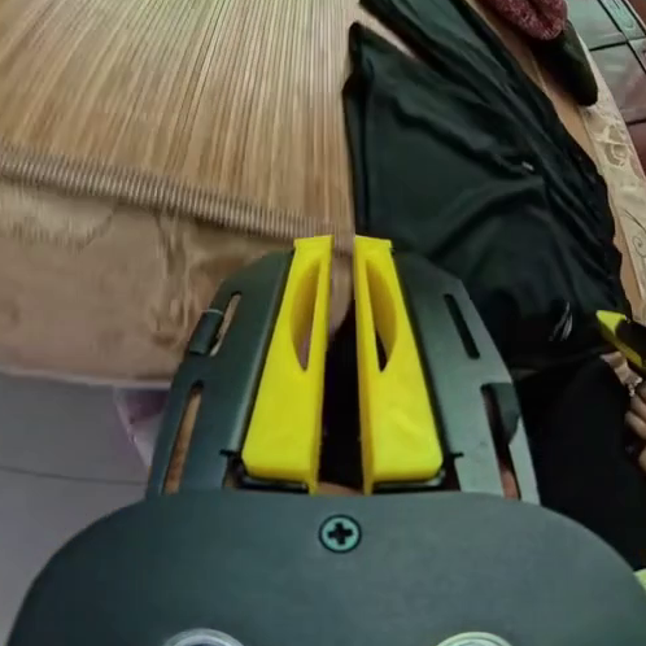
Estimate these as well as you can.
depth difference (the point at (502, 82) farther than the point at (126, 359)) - 244 mm.
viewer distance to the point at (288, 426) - 73 mm.
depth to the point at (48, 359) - 135 mm.
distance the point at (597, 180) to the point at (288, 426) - 757 mm.
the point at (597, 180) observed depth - 537 mm.
